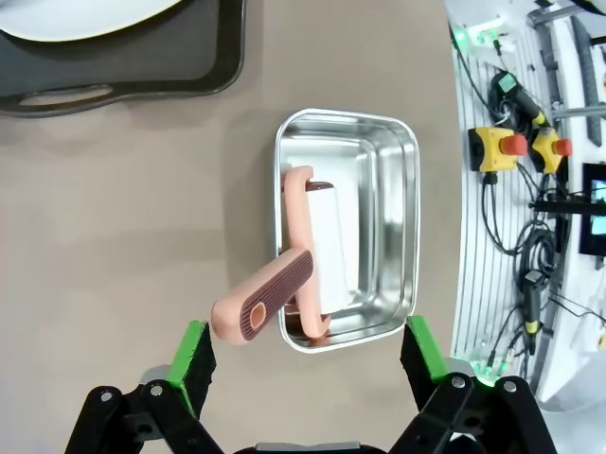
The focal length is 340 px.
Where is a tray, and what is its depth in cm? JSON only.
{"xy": [365, 153], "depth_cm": 31.7}
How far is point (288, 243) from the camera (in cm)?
26.8
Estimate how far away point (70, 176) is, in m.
0.23
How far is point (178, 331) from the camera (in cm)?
27.2
